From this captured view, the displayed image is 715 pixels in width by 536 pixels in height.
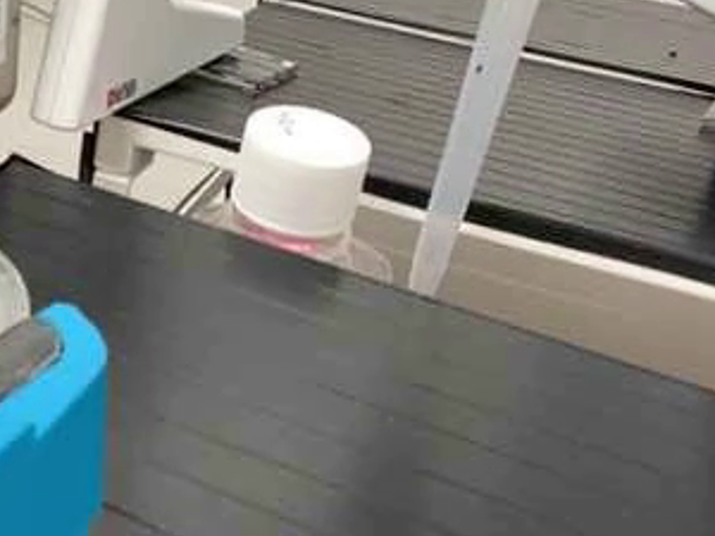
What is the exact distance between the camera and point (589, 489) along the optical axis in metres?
0.234

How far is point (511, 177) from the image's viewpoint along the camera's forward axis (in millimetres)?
407

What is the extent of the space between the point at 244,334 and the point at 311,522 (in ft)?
0.219

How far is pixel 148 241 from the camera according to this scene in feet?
0.963

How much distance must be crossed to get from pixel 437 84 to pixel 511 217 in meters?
0.158

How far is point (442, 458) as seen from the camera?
0.760 ft

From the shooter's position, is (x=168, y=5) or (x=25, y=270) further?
(x=168, y=5)

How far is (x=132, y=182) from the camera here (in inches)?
15.56

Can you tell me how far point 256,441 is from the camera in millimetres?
223

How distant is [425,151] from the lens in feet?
1.370

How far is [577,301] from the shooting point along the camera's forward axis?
14.54 inches

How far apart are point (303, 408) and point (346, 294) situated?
5.8cm

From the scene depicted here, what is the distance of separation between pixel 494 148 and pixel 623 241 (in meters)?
0.082

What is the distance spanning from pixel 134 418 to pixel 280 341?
5.0 cm

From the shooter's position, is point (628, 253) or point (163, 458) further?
point (628, 253)

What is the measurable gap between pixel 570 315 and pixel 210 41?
0.604 ft

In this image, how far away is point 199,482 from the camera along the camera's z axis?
0.207 metres

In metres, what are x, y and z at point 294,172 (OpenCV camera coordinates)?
(-0.018, -0.027, 0.306)

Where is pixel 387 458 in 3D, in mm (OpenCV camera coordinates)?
(6, 39, 228)

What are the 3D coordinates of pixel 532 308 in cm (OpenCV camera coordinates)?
(5.8, 1.3, 37.5)
